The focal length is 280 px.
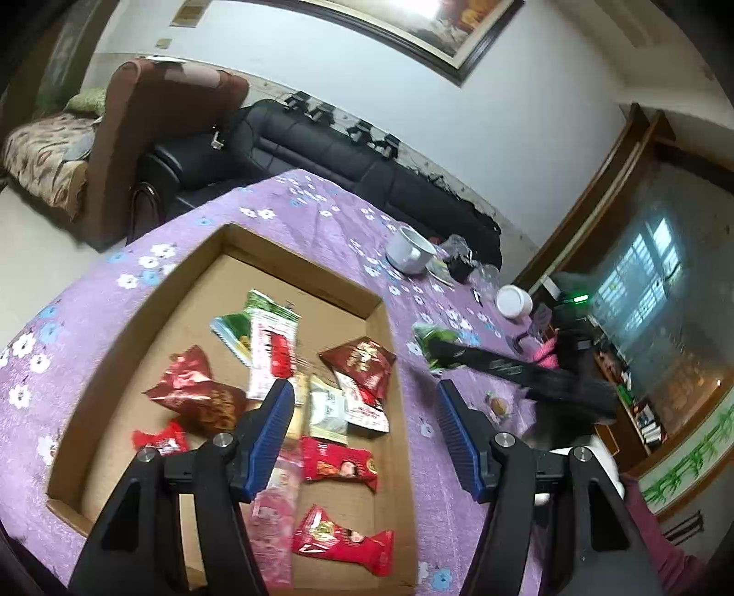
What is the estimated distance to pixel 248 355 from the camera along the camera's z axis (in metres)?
0.209

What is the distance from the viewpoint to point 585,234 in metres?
1.277

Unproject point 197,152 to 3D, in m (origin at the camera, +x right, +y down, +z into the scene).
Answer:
(-0.778, -0.735, 1.002)

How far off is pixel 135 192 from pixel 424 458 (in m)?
1.465

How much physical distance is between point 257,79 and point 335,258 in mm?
1747

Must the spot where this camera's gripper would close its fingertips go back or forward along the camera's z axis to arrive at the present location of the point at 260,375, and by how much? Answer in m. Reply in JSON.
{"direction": "forward", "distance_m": 0.044}

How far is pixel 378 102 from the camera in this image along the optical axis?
136.7 cm

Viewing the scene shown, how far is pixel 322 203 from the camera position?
58.4 centimetres

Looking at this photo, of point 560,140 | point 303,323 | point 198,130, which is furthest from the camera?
point 560,140

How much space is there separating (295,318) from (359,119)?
1.670 meters

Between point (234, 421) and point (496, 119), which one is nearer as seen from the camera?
point (234, 421)

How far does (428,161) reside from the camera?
5.140 ft

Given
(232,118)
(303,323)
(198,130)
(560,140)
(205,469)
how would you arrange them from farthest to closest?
1. (560,140)
2. (232,118)
3. (198,130)
4. (303,323)
5. (205,469)

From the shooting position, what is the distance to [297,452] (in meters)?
0.161

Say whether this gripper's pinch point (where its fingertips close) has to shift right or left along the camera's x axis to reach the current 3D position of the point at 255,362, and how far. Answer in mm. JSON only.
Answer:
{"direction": "left", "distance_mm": 73}

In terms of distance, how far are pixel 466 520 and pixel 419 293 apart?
0.368 m

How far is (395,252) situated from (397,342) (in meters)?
0.216

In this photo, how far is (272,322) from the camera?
20.8 centimetres

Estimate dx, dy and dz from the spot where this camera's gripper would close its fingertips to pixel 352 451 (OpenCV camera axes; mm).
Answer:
(-8, 64, 50)

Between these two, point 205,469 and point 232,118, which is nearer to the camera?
point 205,469

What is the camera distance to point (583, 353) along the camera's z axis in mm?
156

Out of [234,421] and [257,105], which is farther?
[257,105]

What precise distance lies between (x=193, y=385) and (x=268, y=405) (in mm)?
69

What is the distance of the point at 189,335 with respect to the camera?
0.191 m

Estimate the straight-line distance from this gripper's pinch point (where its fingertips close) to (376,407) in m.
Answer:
0.102

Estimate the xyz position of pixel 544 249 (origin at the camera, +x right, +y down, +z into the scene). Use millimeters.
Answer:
(1179, -400, 1547)

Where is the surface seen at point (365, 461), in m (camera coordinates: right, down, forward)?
(0.001, 0.107, 0.180)
